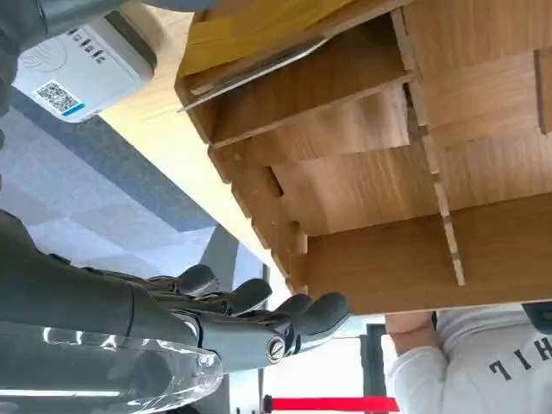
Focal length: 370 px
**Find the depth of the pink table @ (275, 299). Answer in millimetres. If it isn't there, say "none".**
none

**The table @ (171, 147): more than 600 mm from the lens or not? Write 1 for yes and 0 for no. If it isn't there, say "none".**
0

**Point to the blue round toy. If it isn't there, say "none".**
none

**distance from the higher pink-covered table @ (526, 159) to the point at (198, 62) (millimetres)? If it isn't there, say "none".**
none

